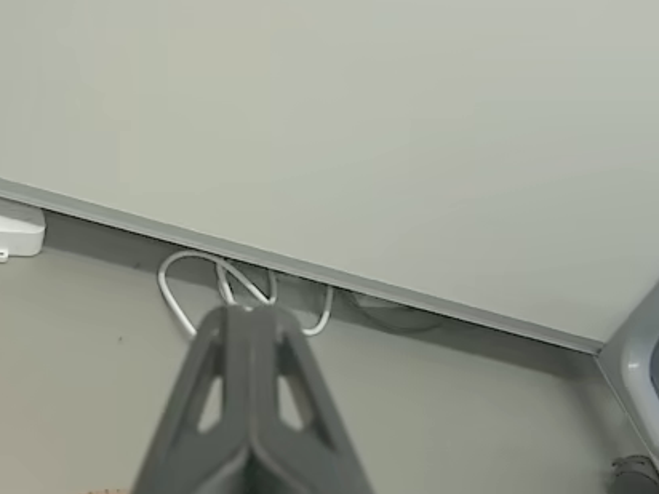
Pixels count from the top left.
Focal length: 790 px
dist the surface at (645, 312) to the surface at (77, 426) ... 25.1 inches.
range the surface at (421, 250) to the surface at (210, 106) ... 10.8 inches.
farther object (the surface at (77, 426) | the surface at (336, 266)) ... The surface at (336, 266).
